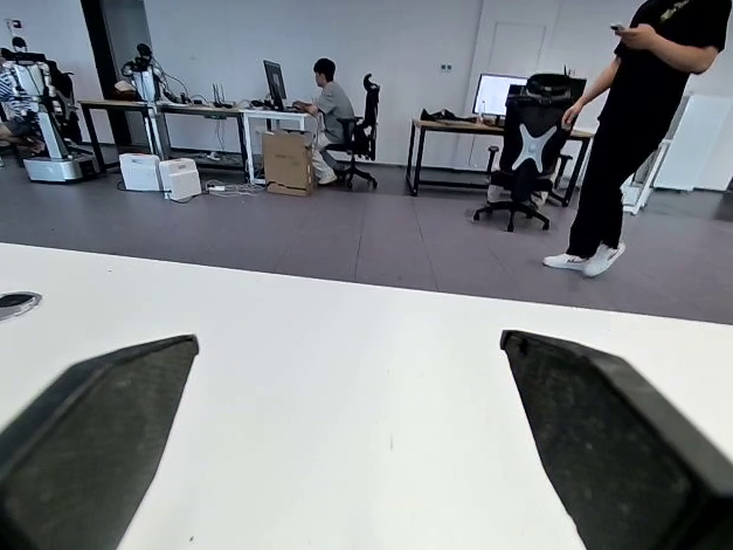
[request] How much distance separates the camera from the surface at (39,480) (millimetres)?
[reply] Around 43 millimetres.
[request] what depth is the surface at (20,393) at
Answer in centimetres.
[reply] 22.5 centimetres or so.
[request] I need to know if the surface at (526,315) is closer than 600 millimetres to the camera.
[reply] Yes
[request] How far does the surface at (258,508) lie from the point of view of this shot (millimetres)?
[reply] Close to 171 millimetres.
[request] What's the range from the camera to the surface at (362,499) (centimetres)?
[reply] 17.9 centimetres, roughly.
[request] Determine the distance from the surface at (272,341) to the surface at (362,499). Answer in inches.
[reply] Estimated: 5.8 inches.
